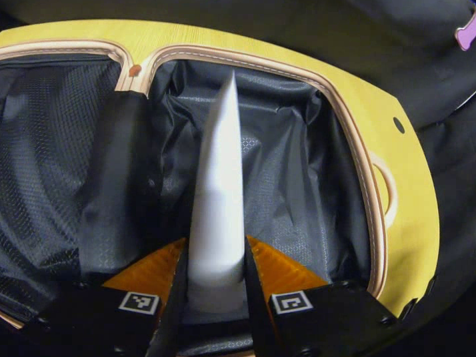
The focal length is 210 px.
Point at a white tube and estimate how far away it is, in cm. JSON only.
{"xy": [217, 238], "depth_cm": 11.3}
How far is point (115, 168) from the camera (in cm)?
11.2
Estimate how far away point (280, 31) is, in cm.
31.8
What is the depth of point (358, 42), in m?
0.31
